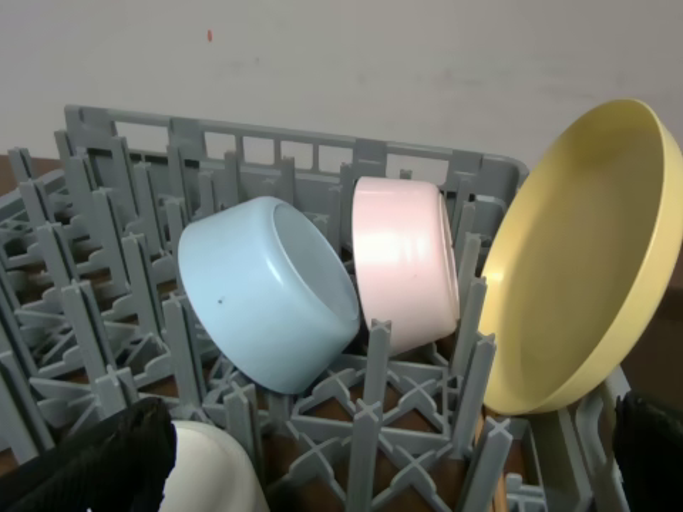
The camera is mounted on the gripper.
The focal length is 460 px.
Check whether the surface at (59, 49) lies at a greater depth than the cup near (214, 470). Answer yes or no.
Yes

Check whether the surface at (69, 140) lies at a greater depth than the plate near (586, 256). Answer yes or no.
Yes

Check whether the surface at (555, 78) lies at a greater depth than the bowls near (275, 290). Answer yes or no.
Yes

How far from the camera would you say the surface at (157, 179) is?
0.517 m

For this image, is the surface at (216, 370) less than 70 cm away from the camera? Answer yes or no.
Yes

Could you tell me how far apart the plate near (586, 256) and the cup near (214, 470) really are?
0.223 m

